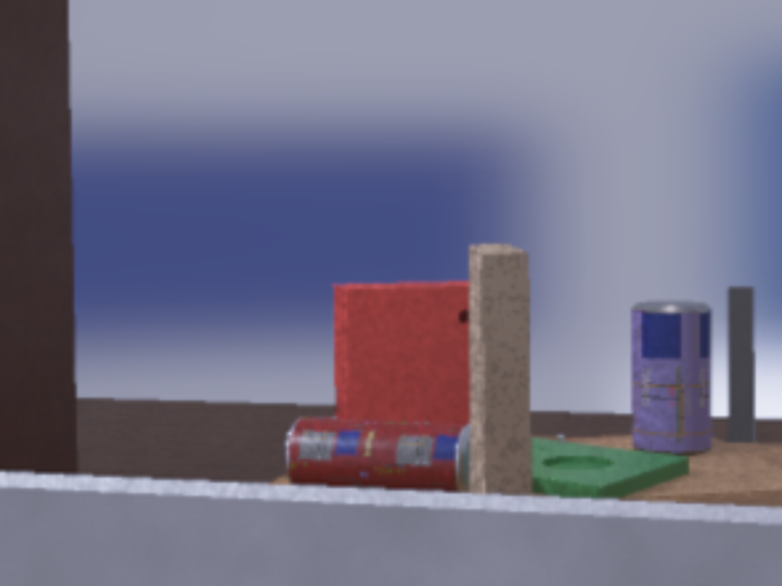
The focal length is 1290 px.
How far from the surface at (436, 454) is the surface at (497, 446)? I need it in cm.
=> 17.1
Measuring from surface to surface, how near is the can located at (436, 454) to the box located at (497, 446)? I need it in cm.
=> 1.5
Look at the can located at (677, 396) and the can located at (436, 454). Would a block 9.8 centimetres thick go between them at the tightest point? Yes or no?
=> Yes
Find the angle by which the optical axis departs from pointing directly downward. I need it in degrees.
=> 86
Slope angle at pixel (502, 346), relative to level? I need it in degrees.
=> 90
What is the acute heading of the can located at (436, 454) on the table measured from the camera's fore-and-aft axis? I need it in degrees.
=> 70
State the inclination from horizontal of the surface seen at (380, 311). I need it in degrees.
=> 90
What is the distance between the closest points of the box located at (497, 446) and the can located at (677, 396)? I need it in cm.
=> 22.4
